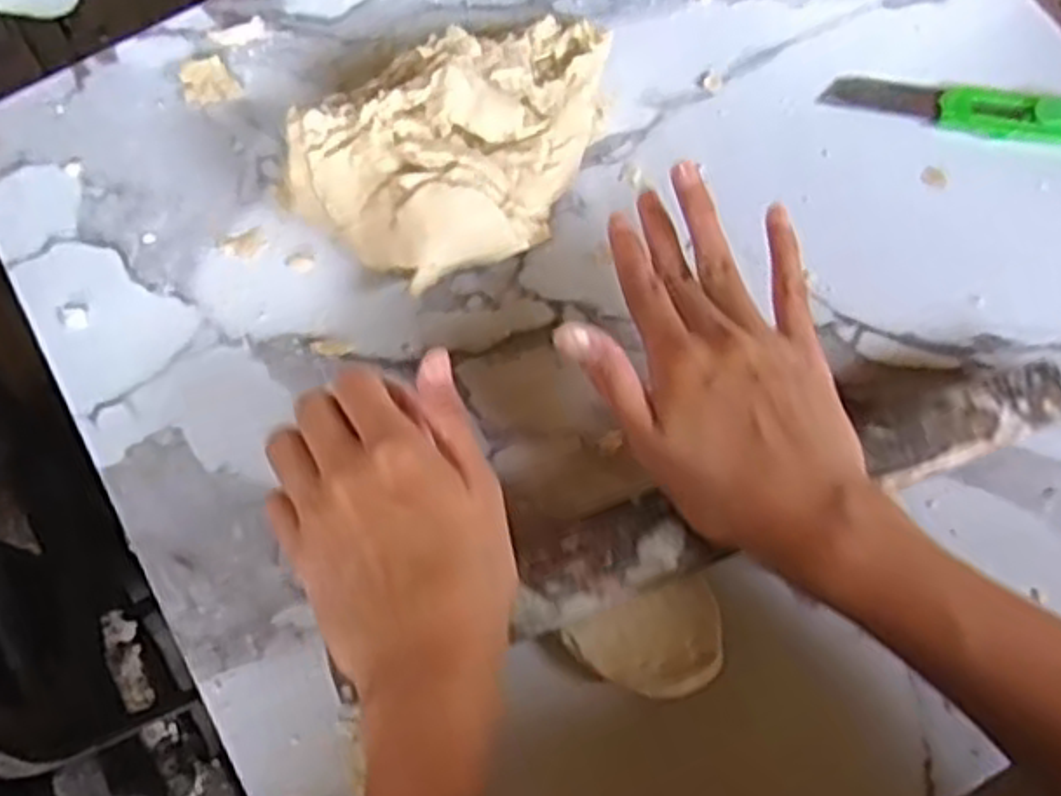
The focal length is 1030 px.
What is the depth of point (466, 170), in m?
0.424
